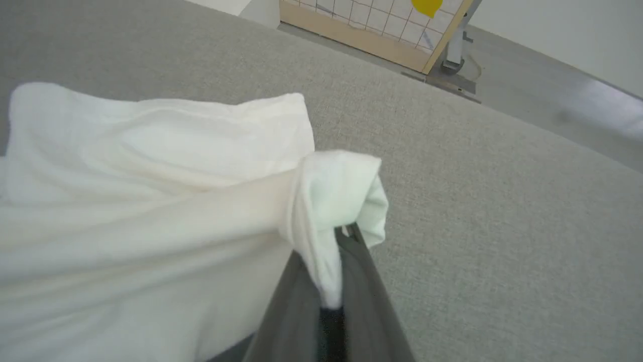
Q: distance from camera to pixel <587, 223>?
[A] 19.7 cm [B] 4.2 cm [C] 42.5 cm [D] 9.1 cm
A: A
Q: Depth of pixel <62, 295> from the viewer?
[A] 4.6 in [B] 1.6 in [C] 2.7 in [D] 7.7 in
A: A
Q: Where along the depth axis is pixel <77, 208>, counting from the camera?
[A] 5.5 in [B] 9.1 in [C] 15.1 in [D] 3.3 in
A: A
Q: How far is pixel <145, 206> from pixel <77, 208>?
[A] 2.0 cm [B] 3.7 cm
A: B
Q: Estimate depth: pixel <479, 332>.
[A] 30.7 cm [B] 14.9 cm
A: B
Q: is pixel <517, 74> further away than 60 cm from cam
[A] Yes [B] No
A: A
